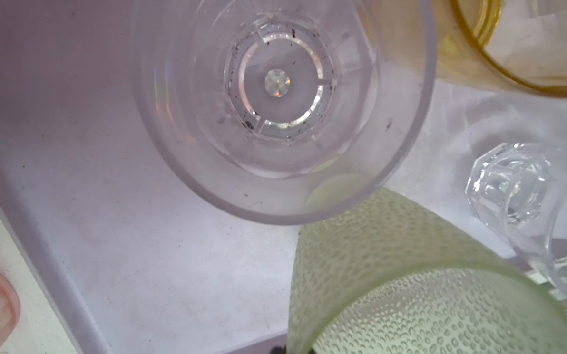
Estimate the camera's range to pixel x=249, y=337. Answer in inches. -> 8.2
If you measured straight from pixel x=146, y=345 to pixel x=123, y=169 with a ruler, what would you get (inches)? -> 4.3
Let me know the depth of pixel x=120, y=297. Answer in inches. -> 7.8
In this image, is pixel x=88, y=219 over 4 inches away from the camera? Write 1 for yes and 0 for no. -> 1
